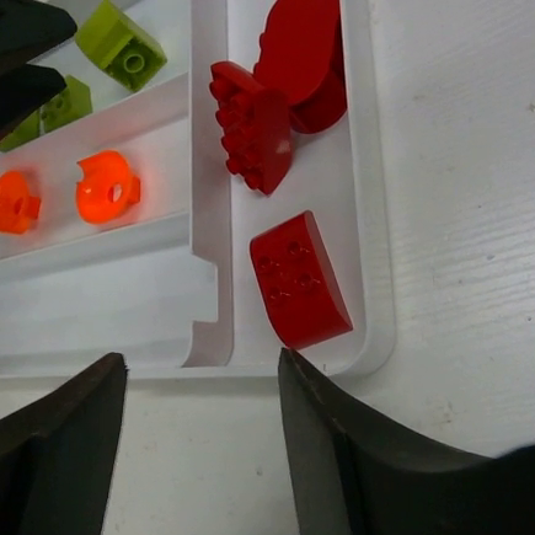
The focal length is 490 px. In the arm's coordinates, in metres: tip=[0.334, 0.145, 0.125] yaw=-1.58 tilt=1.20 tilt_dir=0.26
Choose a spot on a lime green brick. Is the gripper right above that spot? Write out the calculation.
Lime green brick: pixel (122, 49)
Where the gripper would land: (327, 380)
Error right in the picture: about -0.101 m
Error up in the picture: about 0.202 m
Picture right, in the arm's axes = (cos(yaw), sin(yaw)) = (cos(-1.58), sin(-1.58)) = (-0.009, -1.000)
Picture up, in the arm's axes = (-sin(yaw), cos(yaw)) = (1.000, -0.009)
Move = error right * picture right + error up * picture up = -0.101 * (-0.009, -1.000) + 0.202 * (1.000, -0.009) = (0.203, 0.099) m
Target = tip + move = (0.334, 0.145) + (0.203, 0.099) = (0.537, 0.244) m
Distance to move = sqrt(0.203^2 + 0.099^2) = 0.226 m
Lined up (within 0.02 m)? 0.226 >= 0.02, so no
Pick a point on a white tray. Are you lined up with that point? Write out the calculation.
White tray: pixel (155, 285)
Where the gripper would land: (327, 380)
Error right in the picture: about -0.101 m
Error up in the picture: about 0.060 m
Picture right, in the arm's axes = (cos(yaw), sin(yaw)) = (cos(-1.58), sin(-1.58)) = (-0.009, -1.000)
Picture up, in the arm's axes = (-sin(yaw), cos(yaw)) = (1.000, -0.009)
Move = error right * picture right + error up * picture up = -0.101 * (-0.009, -1.000) + 0.060 * (1.000, -0.009) = (0.061, 0.100) m
Target = tip + move = (0.334, 0.145) + (0.061, 0.100) = (0.395, 0.245) m
Distance to move = sqrt(0.061^2 + 0.100^2) = 0.117 m
Lined up (within 0.02 m)? 0.117 >= 0.02, so no
